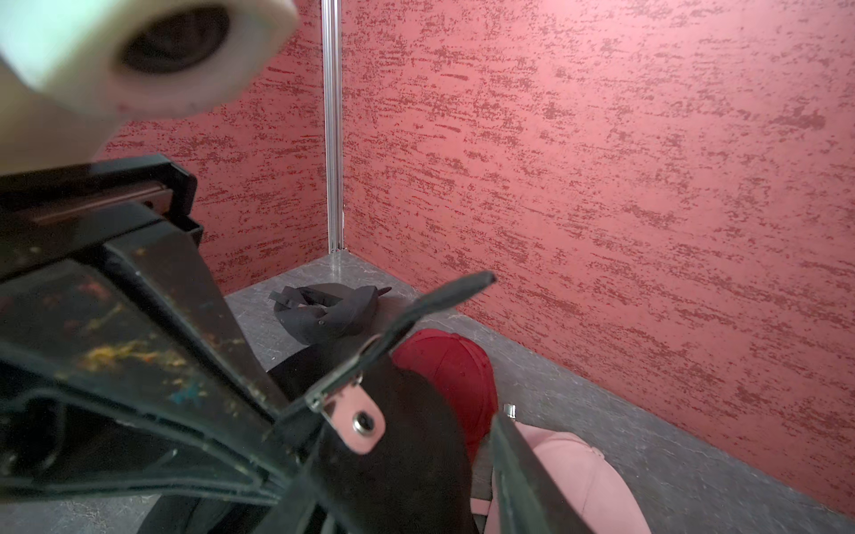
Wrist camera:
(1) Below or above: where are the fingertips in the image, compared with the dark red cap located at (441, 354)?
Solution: The fingertips appear below the dark red cap located at (441, 354) in the image.
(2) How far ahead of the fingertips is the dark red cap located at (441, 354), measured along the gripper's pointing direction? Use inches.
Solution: That'd be 11.1 in.
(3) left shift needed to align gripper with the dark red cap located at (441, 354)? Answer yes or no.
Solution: no
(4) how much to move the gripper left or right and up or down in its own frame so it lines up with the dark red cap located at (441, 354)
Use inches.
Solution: The gripper should go 1.0 in to the right and 9.1 in down.
